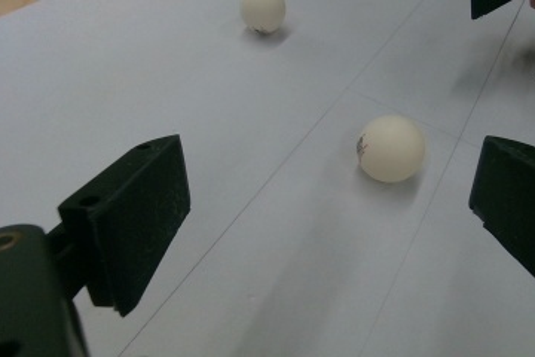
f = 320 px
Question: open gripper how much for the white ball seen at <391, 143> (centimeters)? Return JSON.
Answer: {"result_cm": 3.8}

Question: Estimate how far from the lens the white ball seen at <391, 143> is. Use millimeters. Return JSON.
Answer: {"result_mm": 179}

